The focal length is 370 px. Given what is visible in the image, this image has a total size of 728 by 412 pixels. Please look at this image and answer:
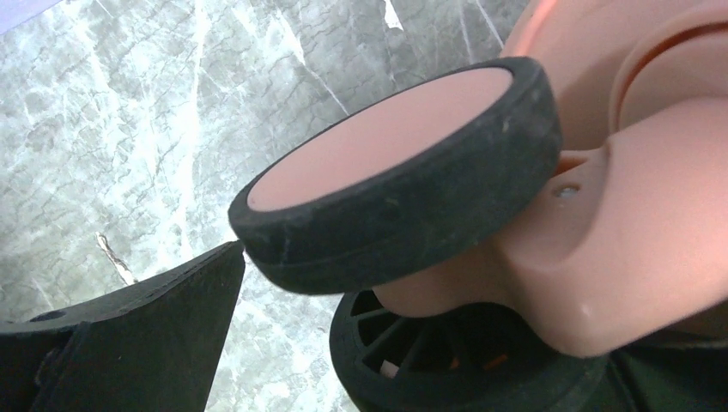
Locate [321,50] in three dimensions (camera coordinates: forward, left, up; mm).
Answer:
(214, 24, 92)

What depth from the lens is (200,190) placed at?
0.741 ft

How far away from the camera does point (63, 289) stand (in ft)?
0.763

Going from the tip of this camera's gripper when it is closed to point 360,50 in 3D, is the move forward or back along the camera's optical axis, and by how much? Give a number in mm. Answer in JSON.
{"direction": "forward", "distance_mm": 66}

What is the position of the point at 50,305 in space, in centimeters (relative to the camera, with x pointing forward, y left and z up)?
(23.4, 20.0, -6.2)

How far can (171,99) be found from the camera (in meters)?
0.214

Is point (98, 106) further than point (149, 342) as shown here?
Yes

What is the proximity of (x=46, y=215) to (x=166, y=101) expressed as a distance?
103mm

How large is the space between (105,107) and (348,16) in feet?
0.495

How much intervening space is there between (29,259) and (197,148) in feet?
0.418

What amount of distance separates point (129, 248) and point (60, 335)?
194 millimetres

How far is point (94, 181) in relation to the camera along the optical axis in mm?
221

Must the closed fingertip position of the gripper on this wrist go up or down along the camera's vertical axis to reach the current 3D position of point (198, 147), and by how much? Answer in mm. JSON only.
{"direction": "up", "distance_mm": 54}

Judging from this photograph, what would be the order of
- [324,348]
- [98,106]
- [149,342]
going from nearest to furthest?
[149,342]
[98,106]
[324,348]

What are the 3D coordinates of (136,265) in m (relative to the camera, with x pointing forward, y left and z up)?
(0.232, 0.143, -0.036)

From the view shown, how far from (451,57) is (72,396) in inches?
8.80

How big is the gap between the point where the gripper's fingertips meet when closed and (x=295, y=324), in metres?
0.121

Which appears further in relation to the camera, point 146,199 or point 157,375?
point 146,199

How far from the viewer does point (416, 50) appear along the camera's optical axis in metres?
0.218

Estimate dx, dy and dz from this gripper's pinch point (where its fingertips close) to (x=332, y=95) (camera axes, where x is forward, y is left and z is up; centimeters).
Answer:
(7.0, 1.2, 8.4)

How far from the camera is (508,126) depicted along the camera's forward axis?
6.2 centimetres

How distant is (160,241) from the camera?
0.756 feet

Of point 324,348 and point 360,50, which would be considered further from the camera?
point 324,348

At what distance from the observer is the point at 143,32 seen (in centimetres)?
20.6

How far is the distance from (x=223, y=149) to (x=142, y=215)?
66mm

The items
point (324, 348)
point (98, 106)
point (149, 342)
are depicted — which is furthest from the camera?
point (324, 348)

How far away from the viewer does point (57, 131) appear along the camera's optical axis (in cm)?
21.4
